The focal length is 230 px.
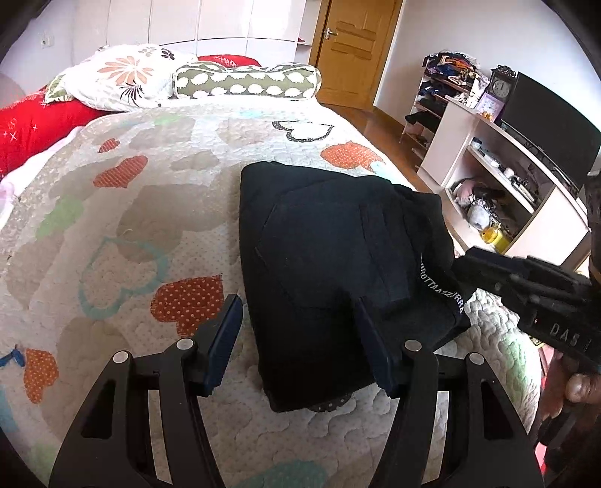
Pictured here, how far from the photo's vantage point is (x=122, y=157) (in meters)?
0.276

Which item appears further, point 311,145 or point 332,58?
point 332,58

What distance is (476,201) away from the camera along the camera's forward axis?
108.5cm

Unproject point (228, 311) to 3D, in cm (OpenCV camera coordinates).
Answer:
(-3.2, 3.1, 10.3)

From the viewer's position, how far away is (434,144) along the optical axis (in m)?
1.311

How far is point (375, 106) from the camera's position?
2640 mm

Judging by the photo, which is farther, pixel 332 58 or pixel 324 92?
pixel 324 92

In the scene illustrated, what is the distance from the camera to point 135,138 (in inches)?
12.33

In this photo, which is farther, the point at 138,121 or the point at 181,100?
the point at 181,100

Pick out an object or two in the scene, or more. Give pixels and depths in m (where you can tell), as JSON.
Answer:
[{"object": "red cushion", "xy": [34, 128]}, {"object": "dark screen", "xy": [548, 131]}, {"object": "white quilt", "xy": [124, 225], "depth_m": 0.191}, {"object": "small clock", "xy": [502, 88]}, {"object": "floral pillow", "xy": [120, 75]}, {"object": "wooden door", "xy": [349, 49], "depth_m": 1.958}]

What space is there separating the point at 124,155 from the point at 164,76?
457 millimetres

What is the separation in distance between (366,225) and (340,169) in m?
0.152

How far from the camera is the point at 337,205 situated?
0.592ft

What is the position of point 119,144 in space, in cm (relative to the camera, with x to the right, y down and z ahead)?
(-32.6, -18.5, 30.0)

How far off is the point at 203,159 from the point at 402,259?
0.278 meters

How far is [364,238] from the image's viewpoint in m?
0.166

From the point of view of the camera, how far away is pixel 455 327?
0.513ft
